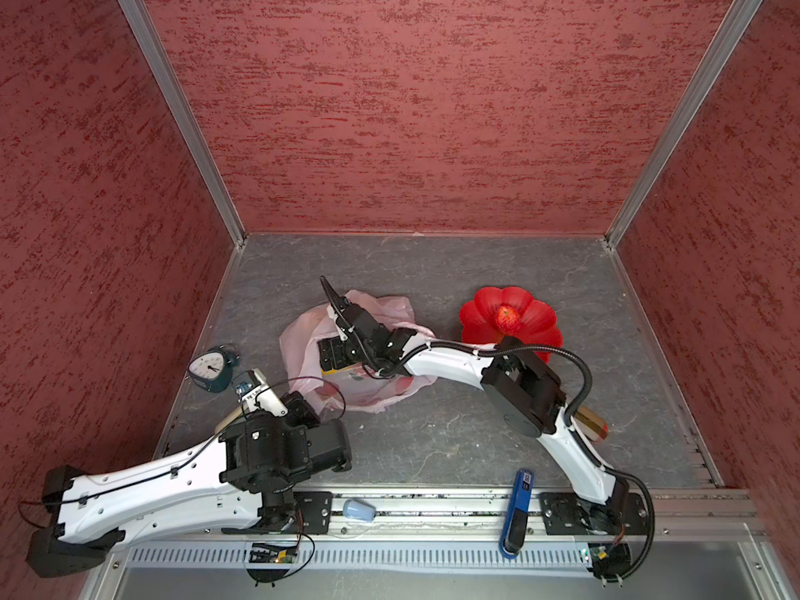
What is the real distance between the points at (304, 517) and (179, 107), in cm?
94.0
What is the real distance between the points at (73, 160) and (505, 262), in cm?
101.4
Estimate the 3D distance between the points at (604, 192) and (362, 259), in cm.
74.1
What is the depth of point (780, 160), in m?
0.72
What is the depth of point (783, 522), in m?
0.71
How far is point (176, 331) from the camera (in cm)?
95.1
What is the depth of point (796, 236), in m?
0.69
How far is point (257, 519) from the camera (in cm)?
62.9
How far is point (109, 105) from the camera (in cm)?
73.2
